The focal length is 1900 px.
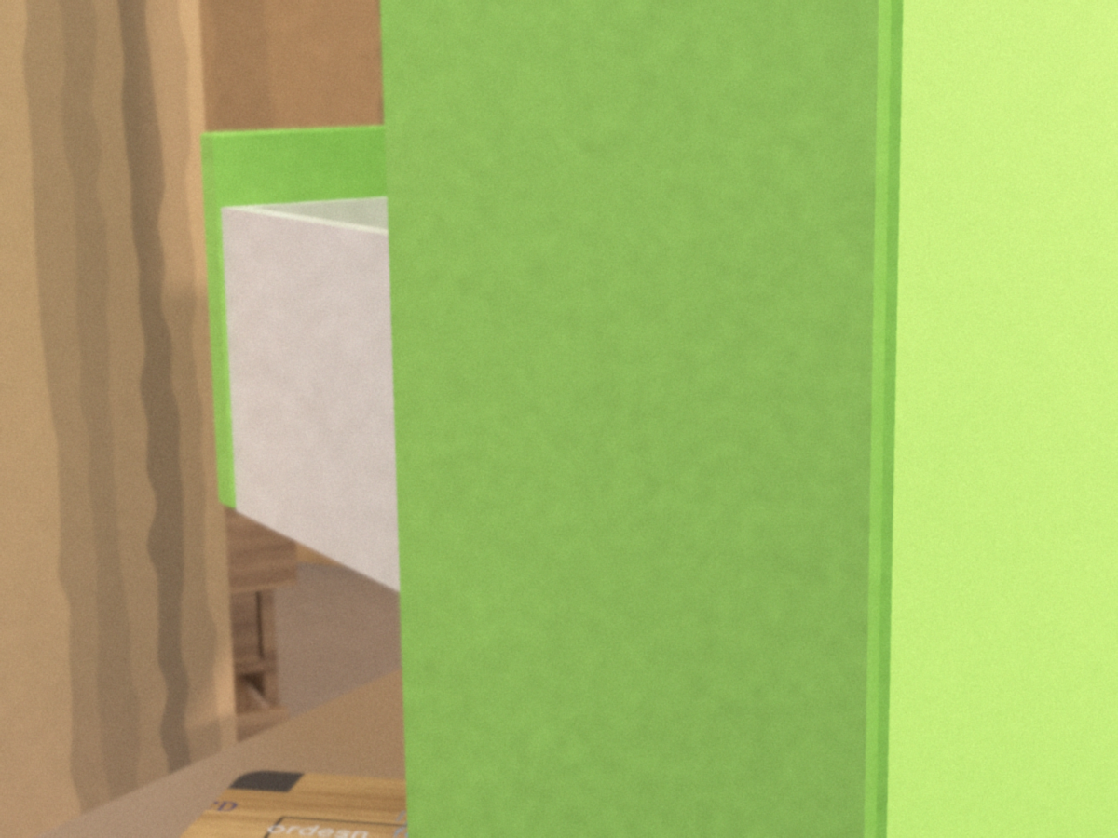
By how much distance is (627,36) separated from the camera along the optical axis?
0.449 metres

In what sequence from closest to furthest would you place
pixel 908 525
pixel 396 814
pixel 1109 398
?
pixel 908 525 → pixel 1109 398 → pixel 396 814

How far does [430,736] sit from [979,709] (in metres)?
0.211

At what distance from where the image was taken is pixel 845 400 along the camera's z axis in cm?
39.8

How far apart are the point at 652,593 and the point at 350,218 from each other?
0.976 feet

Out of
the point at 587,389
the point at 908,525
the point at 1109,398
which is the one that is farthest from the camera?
the point at 587,389

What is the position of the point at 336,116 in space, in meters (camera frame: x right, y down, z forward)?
(-0.460, -0.625, 3.934)

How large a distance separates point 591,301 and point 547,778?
0.137m

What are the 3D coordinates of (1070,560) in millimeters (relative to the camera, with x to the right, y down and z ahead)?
(115, 32, 426)

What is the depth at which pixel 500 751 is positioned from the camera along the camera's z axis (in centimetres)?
54.3

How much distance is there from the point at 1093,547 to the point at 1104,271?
0.063 metres

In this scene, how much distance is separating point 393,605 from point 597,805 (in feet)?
11.034

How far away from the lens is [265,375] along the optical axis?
2.243 feet

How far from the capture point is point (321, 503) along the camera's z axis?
25.82 inches

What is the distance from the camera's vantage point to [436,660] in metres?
0.570

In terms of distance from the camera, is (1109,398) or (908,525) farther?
(1109,398)

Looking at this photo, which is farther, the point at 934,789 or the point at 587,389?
the point at 587,389

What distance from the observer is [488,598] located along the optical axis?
0.539 metres

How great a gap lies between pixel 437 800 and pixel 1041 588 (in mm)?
228

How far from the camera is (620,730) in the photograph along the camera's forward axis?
488 millimetres

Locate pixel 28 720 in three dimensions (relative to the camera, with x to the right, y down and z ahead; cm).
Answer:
(-29.2, 16.6, 104.6)

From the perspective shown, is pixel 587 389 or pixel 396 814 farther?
pixel 396 814

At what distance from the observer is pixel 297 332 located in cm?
65.6
